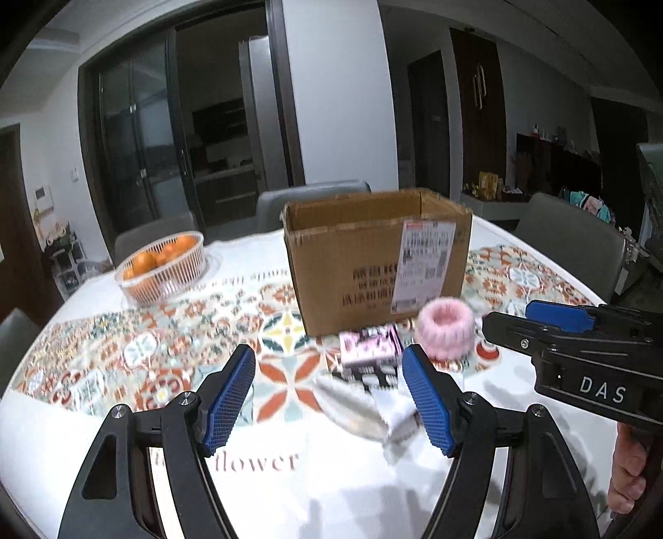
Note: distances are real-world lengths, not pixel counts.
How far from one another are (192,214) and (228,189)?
2.70m

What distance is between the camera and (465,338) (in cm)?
26.0

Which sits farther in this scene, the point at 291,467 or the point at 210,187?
the point at 210,187

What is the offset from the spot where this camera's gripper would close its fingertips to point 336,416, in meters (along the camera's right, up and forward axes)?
(0.008, -0.102, 0.103)

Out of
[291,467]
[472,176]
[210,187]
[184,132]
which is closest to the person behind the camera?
[291,467]

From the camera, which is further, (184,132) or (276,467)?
(184,132)

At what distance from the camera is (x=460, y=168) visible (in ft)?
7.45

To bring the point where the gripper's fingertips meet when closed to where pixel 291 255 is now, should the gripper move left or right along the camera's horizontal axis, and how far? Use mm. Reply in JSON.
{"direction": "left", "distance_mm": 40}

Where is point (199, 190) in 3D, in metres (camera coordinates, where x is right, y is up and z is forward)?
(-1.774, 1.249, 3.018)

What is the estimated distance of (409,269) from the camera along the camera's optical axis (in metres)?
0.30

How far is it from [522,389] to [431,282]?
0.612 ft

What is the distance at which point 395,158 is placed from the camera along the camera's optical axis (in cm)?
142.3

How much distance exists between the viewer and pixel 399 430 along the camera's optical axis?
18.0 cm

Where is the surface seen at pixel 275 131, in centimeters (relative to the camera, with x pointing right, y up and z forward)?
(-32.5, 92.9, 135.2)

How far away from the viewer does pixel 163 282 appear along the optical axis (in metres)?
0.46

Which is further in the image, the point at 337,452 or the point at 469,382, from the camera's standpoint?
the point at 469,382

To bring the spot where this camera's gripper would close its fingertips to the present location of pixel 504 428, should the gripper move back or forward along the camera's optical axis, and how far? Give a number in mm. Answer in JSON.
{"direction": "back", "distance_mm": 70}

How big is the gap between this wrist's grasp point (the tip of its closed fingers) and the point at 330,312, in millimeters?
189

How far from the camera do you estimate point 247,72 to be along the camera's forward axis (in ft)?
3.95

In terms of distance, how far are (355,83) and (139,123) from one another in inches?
56.47

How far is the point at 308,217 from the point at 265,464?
1.136ft

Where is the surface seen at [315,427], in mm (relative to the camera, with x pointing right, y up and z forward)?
(-13, -148, 231)

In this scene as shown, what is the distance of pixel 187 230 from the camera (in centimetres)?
72.4

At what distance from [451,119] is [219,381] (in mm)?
3068

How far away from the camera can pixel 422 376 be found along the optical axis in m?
0.09

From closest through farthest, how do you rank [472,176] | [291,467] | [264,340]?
1. [291,467]
2. [264,340]
3. [472,176]

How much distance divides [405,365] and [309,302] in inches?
8.00
